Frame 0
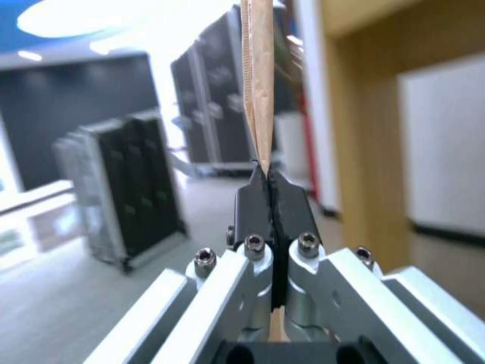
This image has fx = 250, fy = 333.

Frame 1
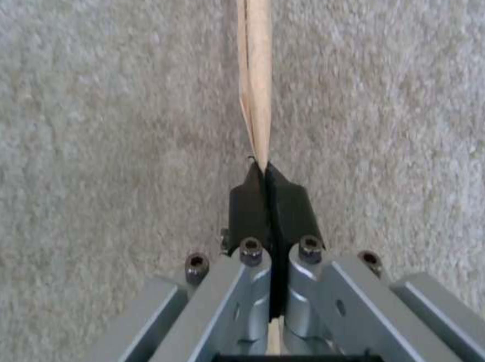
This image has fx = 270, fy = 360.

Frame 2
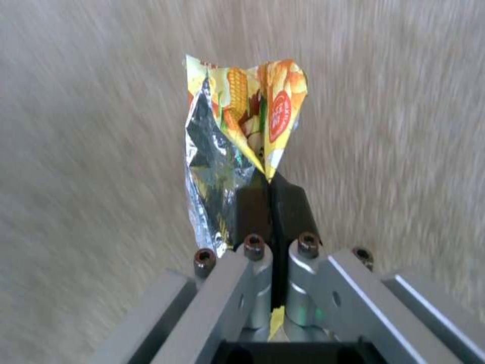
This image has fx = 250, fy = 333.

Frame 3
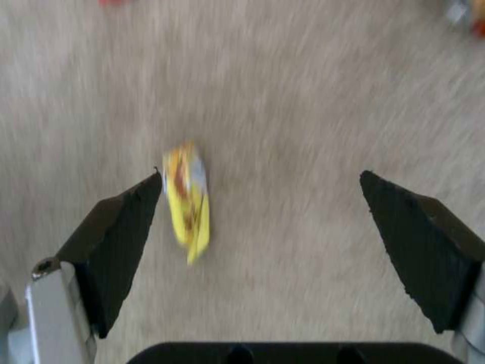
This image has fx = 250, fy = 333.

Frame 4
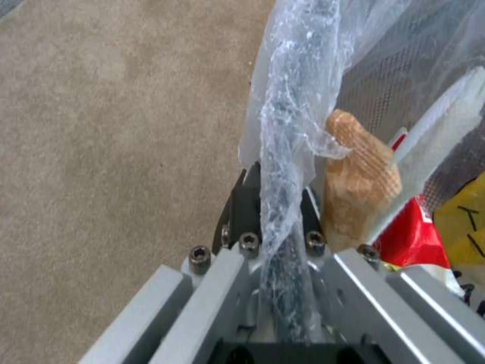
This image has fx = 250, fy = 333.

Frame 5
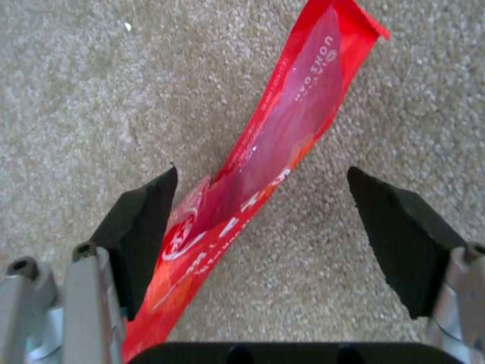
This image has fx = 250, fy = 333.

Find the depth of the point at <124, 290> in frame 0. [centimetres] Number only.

143.2

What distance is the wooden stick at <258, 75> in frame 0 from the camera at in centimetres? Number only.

12.5

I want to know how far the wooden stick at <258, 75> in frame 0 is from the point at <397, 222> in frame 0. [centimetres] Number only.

75.8

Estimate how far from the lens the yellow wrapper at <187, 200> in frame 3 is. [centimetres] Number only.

29.4

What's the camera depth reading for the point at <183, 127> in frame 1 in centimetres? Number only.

14.2

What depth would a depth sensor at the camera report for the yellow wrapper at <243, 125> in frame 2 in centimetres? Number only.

13.3

